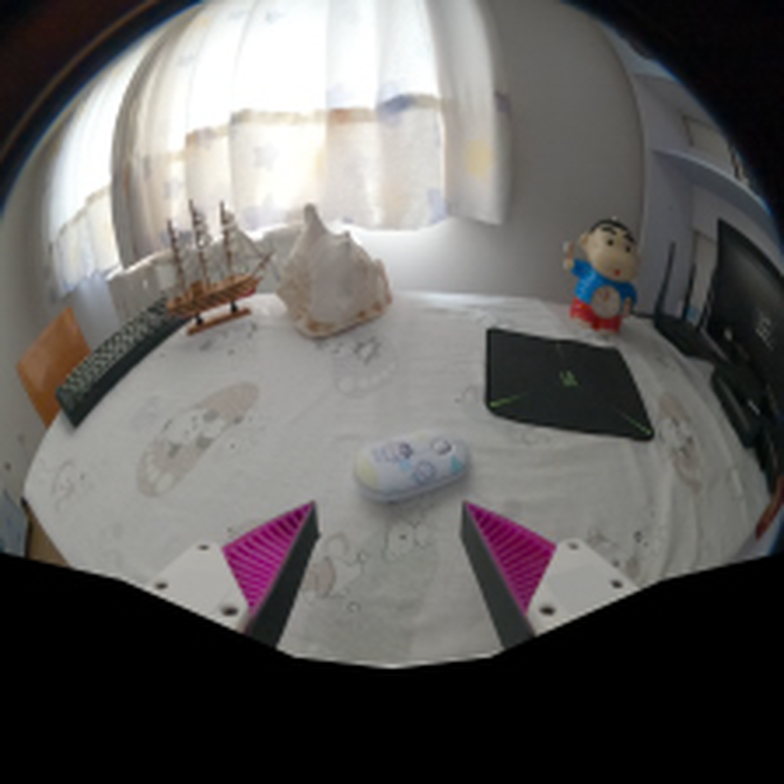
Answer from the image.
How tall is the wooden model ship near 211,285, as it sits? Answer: 16.3 cm
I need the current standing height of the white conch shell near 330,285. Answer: 14.7 cm
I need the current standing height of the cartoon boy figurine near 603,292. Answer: 20.4 cm
